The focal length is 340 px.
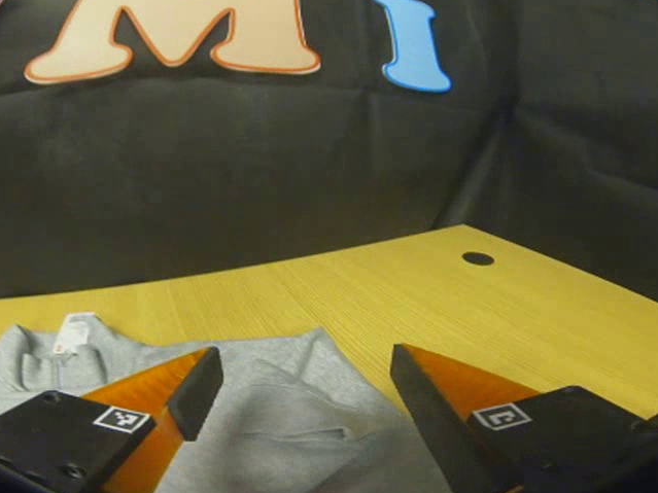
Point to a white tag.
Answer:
(73, 332)

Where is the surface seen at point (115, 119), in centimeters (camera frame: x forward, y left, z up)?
(28.4, 23.5, 15.8)

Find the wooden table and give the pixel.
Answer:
(475, 320)

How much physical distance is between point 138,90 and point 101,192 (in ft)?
0.468

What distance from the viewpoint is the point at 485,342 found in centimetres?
34.0

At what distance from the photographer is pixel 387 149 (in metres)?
0.498

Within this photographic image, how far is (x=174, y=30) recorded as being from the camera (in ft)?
0.861

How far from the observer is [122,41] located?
0.238m

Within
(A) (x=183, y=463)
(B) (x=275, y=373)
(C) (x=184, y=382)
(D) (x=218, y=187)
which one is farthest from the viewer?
(D) (x=218, y=187)

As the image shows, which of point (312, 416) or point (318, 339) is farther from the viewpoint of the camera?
point (318, 339)

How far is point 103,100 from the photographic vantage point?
0.866ft

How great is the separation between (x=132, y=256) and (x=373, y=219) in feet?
1.282

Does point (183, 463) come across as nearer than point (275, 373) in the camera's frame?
Yes

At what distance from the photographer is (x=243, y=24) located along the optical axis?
0.986ft

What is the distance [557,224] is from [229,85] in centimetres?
62.8

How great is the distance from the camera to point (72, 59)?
0.704 feet

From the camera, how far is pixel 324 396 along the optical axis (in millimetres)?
249

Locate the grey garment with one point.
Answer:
[269,444]

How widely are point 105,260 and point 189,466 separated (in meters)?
0.316

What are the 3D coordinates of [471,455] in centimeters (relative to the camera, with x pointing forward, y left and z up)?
(6.5, -3.9, -6.3)
